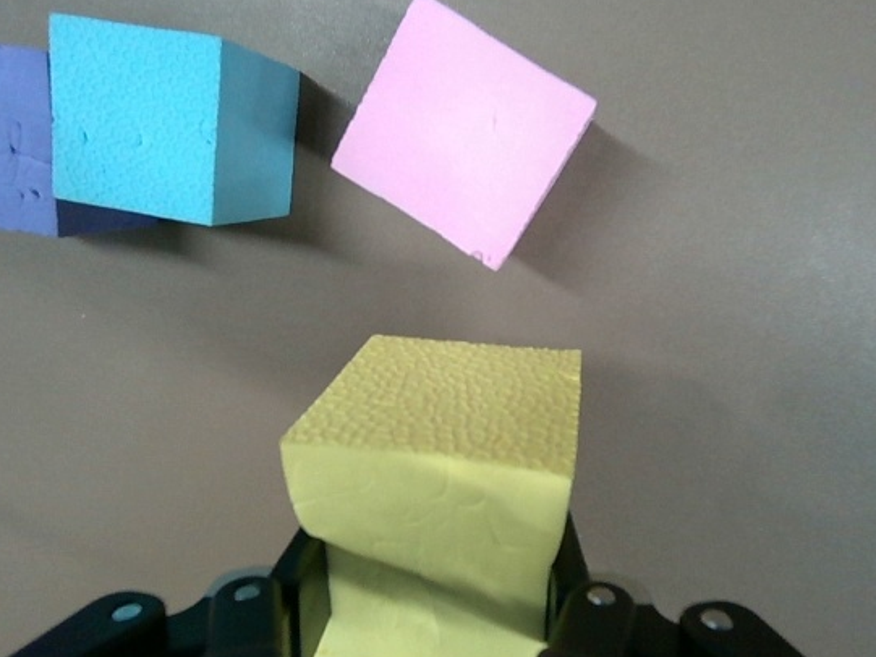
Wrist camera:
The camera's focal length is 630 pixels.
**Comparing closeness to the camera, which of these claims is accurate: the pink block seen at <462, 136> is nearer or the yellow block seen at <429, 465> is nearer?**
the yellow block is nearer

**If the purple block seen at <5, 193> were pushed directly toward the centre of the photo, which way would it move in the image, left or right?**
right

**If the camera were focused on the blue block seen at <174, 122>, would switching to the yellow block seen at <429, 465> mean focusing nearer?**
yes

**If this photo were placed immediately to the right of another photo, would the purple block seen at <5, 193> be closer to the join than to this photo's outer edge?**
yes

**Would the horizontal pixel coordinate of the centre be larger than that of the blue block seen at <174, 122>?**
yes

